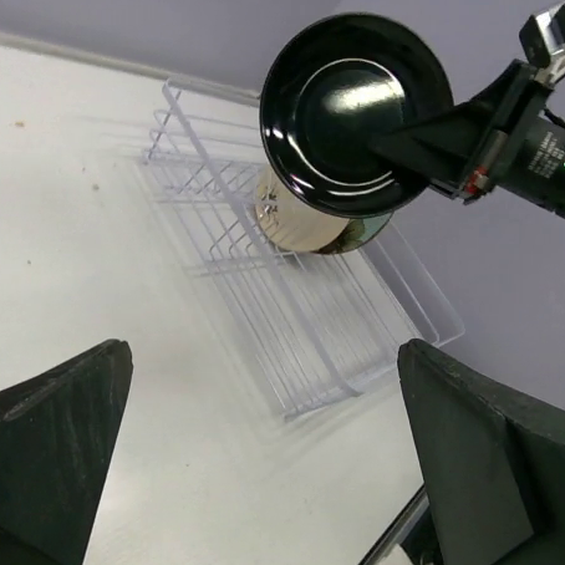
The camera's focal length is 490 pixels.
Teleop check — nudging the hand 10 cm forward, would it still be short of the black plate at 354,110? yes
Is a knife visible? no
